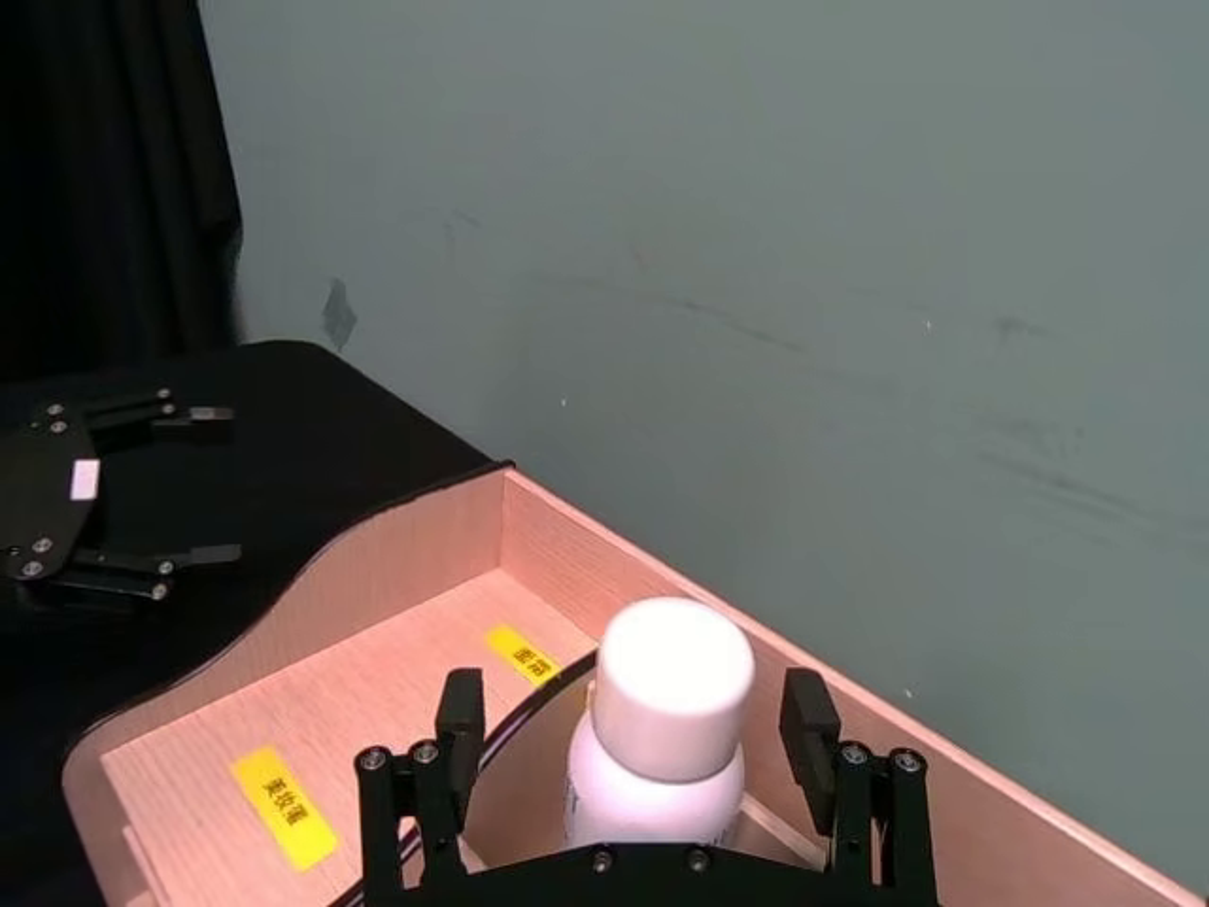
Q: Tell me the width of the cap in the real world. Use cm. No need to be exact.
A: roughly 3 cm
